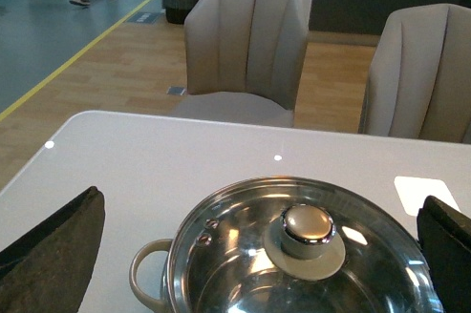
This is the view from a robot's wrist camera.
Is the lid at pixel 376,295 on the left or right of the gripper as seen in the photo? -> right
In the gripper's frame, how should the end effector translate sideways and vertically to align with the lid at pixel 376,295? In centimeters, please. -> 13.8 cm to the right and 25.6 cm down
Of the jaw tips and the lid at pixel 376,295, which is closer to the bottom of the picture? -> the lid at pixel 376,295
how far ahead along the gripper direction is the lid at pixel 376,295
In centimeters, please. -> 15.5 cm
